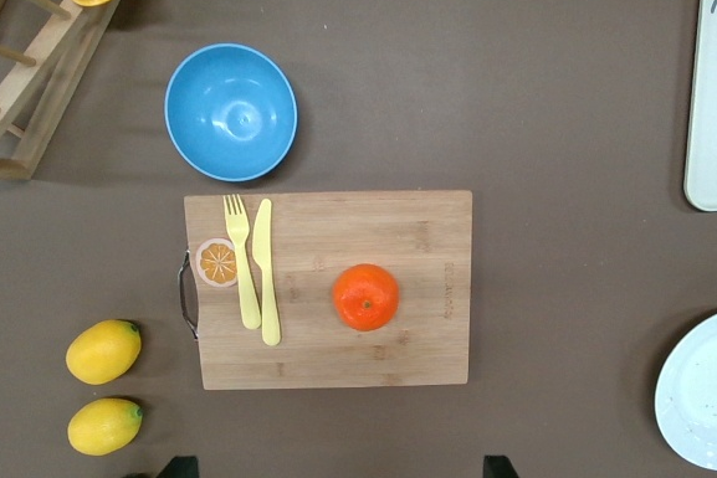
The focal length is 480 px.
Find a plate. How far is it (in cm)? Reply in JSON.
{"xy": [710, 404], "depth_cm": 62.5}
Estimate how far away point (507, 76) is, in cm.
53.8
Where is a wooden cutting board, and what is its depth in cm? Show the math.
Pixel: (411, 232)
Edges: (196, 292), (470, 286)
Span in the image = √((470 - 196)² + (292 - 286)²) = 274 px
Physical span ≈ 32.6 cm
Depth = focal length × physical span / span in the image = 480 × 32.6 / 274 = 57.1 cm
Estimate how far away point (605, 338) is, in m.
0.605
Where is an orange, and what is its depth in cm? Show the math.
Pixel: (364, 292)
Edges: (365, 263), (365, 330)
Span in the image = 330 - 263 = 67 px
Physical span ≈ 7.5 cm
Depth = focal length × physical span / span in the image = 480 × 7.5 / 67 = 53.7 cm
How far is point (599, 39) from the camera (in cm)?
53.2
